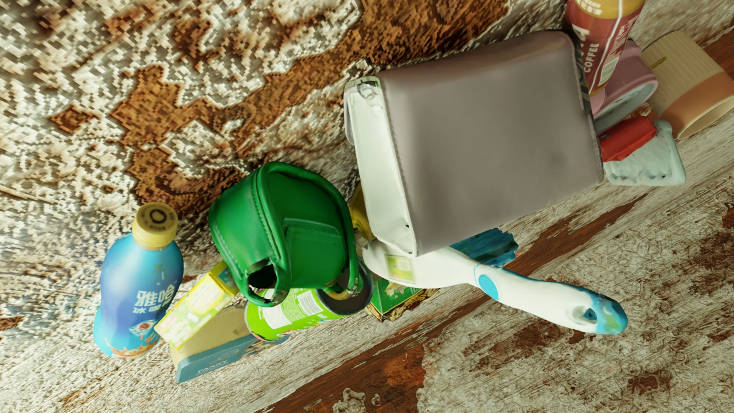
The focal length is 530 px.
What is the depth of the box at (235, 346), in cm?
73.8
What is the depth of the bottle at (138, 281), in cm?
45.9
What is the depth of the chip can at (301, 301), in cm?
62.6
